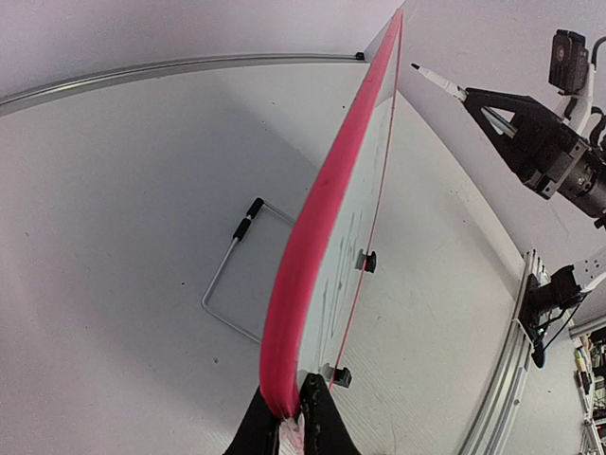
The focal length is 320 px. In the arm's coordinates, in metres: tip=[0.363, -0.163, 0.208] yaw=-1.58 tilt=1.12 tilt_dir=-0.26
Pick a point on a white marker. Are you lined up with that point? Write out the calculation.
White marker: at (449, 87)
Spot straight below the gripper: (189, 400)
Offset right in the picture ≈ 0.126 m
Offset up in the picture ≈ 0.216 m
Picture right, in the arm's axes = (cos(yaw), sin(yaw)) = (cos(-1.58), sin(-1.58)) = (-0.009, -1.000)
Picture up, in the arm's axes = (-sin(yaw), cos(yaw)) = (1.000, -0.009)
Move = offset right × picture right + offset up × picture up = 0.126 × (-0.009, -1.000) + 0.216 × (1.000, -0.009) = (0.215, -0.128) m
Target = tip + move = (0.363, -0.163) + (0.215, -0.128) = (0.578, -0.291) m
Length of the move = √(0.215² + (-0.128)²) = 0.250 m
Lined up (within 0.02 m)? 0.250 ≥ 0.02, so no
